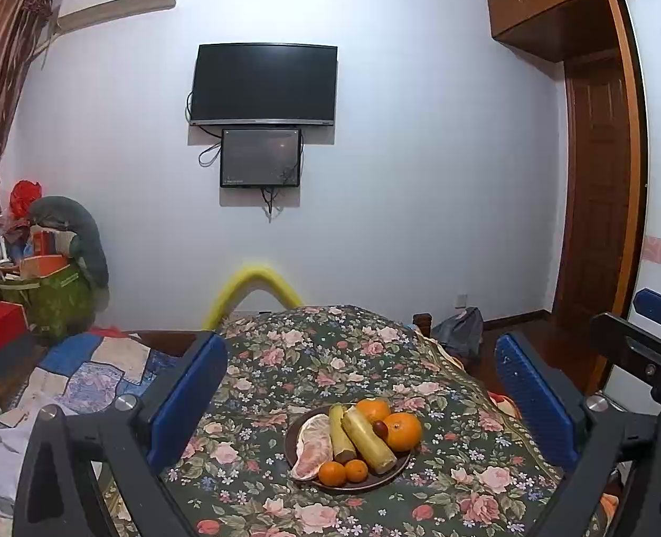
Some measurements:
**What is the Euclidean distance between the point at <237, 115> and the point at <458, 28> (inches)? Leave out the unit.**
58.0

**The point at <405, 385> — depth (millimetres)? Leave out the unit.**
646

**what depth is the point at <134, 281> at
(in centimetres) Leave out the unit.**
156.6

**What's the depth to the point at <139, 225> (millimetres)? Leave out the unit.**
1503

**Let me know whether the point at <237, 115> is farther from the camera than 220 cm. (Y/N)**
N.

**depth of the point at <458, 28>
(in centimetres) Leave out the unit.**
151.4

